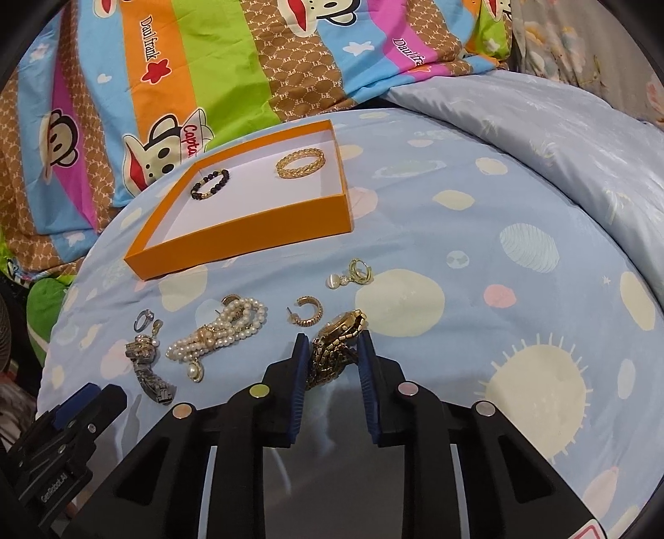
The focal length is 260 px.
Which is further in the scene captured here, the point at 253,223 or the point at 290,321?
the point at 253,223

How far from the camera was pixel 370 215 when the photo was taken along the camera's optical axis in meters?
0.187

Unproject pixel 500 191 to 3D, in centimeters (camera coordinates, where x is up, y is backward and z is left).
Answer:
(7.6, -17.8, -14.3)

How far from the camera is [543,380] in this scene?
0.287 feet

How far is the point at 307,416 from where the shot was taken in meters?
0.107

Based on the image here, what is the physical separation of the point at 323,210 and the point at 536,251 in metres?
0.149

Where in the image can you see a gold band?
[300,164]

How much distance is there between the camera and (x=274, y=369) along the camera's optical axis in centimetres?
9.2

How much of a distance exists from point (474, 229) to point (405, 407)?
136mm

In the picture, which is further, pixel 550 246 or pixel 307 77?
pixel 307 77

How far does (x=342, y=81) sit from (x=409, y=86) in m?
0.127

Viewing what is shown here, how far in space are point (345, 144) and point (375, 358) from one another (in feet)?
0.923

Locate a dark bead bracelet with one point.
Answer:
(211, 185)

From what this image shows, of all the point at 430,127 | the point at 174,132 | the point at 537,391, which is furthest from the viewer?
the point at 174,132

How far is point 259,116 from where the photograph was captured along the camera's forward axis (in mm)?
383

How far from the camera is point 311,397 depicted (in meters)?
0.113

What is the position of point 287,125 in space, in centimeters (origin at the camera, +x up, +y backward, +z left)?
(27.1, -39.0, 8.2)

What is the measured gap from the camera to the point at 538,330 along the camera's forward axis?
0.103m

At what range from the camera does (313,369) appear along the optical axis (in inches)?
4.54
